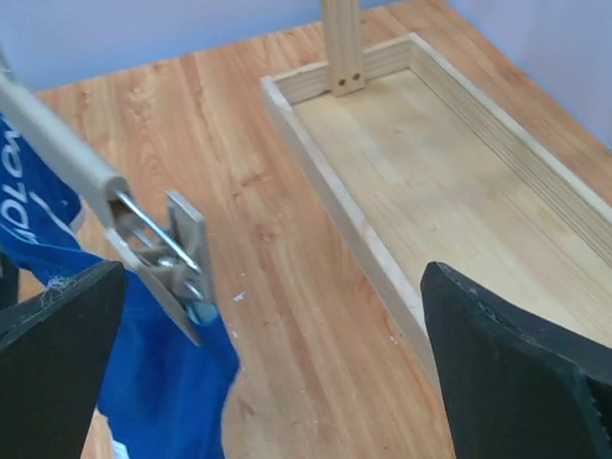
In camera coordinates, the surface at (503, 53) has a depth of 30.9 in.
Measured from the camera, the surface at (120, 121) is 29.3 in away.
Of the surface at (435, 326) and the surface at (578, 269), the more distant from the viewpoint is the surface at (578, 269).
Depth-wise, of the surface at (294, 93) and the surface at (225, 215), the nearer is the surface at (225, 215).
